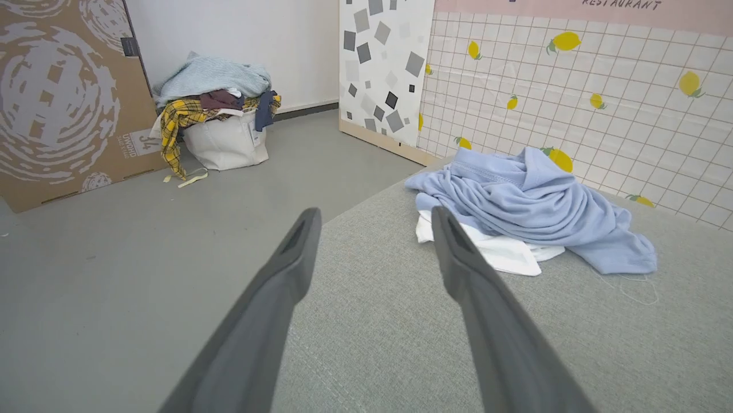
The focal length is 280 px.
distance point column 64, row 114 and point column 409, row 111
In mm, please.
1292

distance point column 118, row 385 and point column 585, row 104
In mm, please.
1340

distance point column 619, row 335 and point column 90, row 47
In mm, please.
1437

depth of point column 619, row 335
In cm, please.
22.7

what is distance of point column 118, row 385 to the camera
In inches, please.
20.0

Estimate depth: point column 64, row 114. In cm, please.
90.9

